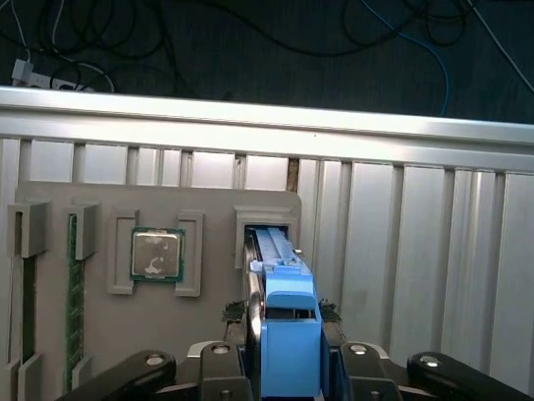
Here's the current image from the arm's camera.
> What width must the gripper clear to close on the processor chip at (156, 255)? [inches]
1.4 inches
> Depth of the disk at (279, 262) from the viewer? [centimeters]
16.1 centimeters
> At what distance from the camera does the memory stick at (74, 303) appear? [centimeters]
26.1 centimeters
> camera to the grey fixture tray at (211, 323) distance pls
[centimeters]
28.0 centimeters
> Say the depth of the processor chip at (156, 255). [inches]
10.5 inches
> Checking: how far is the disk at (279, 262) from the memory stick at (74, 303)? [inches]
6.8 inches
